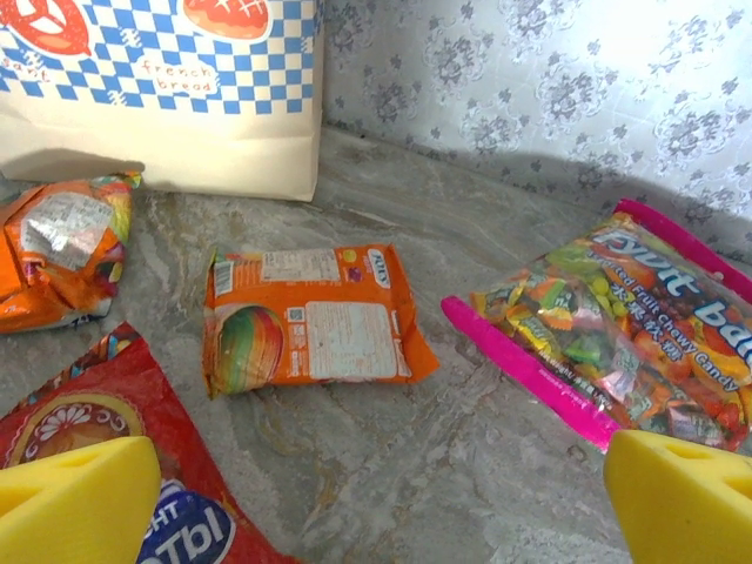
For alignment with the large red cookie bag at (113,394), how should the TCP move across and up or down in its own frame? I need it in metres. left 0.155, then down 0.101
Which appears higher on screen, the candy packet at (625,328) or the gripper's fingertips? the candy packet at (625,328)
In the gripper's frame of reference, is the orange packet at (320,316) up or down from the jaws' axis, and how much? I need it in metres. down 0.090
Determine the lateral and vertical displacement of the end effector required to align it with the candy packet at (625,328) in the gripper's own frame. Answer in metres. right 0.182, then down 0.101
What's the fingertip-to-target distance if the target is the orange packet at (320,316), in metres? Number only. 0.240
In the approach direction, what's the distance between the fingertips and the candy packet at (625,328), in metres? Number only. 0.219
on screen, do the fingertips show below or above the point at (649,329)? below
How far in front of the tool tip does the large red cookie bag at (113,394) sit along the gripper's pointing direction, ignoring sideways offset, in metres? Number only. 0.145
